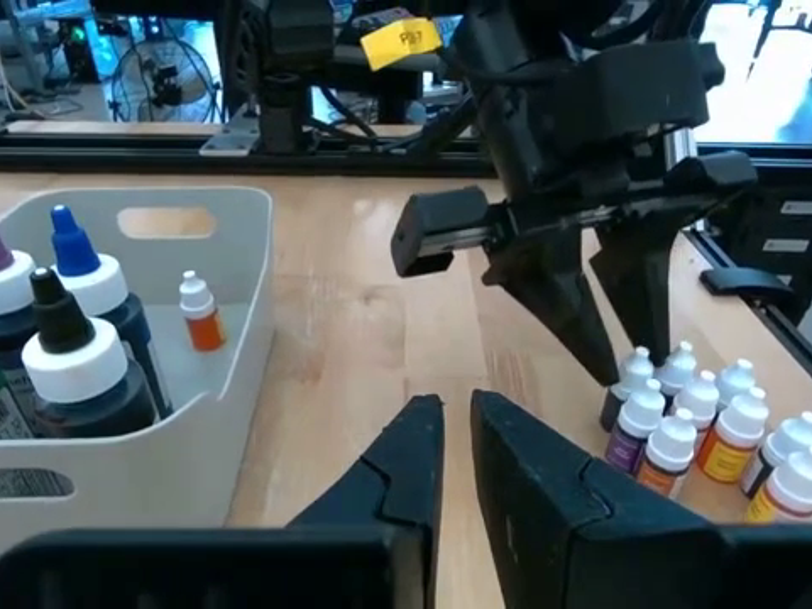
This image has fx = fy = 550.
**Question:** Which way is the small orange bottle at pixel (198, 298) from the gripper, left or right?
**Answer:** Left

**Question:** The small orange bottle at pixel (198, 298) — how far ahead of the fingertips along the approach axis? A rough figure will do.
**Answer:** Around 19 centimeters

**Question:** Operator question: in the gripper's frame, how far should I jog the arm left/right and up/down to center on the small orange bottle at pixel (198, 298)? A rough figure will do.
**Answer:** Left by 12 centimeters / down by 4 centimeters

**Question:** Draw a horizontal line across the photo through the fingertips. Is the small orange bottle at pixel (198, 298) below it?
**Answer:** No

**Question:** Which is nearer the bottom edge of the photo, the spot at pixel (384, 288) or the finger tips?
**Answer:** The finger tips

